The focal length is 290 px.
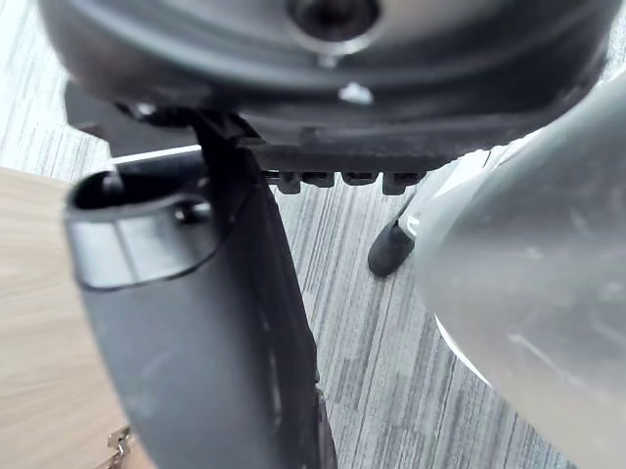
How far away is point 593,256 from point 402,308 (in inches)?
22.02

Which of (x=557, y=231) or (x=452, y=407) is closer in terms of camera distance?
(x=557, y=231)

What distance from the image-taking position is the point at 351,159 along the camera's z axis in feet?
0.260

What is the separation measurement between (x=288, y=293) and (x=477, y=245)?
96 millimetres

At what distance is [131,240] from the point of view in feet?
0.147

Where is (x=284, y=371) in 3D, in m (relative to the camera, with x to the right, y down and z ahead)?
(-0.007, 0.028, 0.062)

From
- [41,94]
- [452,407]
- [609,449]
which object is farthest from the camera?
[41,94]

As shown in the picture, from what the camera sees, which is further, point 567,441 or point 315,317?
point 315,317

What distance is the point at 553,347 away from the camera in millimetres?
90

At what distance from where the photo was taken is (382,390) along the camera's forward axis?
2.006ft

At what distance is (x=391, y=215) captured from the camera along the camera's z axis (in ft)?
2.059

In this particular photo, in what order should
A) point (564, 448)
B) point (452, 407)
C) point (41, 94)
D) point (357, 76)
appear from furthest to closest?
1. point (41, 94)
2. point (452, 407)
3. point (564, 448)
4. point (357, 76)

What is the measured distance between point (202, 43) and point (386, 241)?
56.2 cm

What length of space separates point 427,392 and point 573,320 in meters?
0.598

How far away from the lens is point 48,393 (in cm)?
41.0

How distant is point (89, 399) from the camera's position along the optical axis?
1.550 ft

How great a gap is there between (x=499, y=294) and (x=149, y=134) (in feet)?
0.401

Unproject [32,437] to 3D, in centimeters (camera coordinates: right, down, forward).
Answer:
(-38.9, 27.0, 39.0)

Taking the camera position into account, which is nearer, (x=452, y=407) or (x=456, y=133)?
(x=456, y=133)

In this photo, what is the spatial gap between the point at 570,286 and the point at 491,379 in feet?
0.209

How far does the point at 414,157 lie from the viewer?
0.232 feet

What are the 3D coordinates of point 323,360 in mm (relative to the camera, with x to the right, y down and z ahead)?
(12, 264, 648)

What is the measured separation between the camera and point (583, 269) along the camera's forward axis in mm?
81
